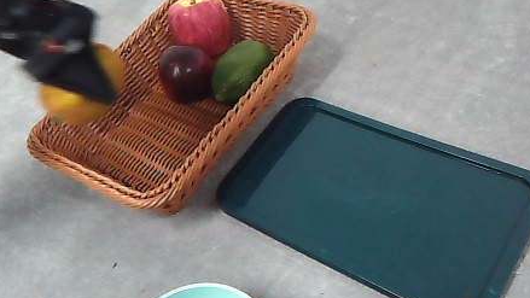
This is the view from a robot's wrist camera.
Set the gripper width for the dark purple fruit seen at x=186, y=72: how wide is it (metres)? approximately 0.054 metres
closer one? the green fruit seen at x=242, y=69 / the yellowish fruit the yellowish fruit
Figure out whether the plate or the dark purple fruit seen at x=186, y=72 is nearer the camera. the plate
